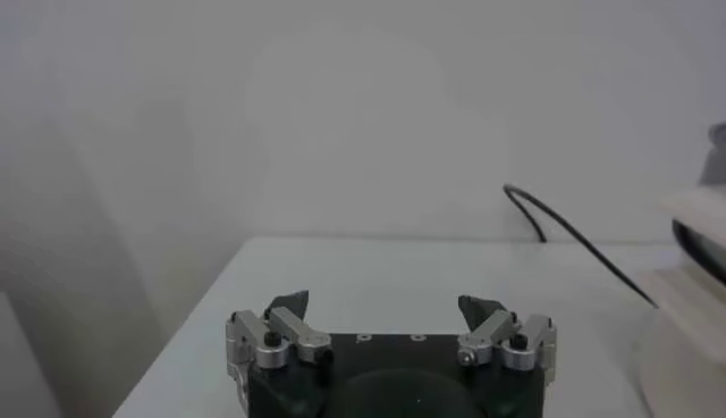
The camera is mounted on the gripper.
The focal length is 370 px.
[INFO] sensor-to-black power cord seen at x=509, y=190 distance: 51.5 cm
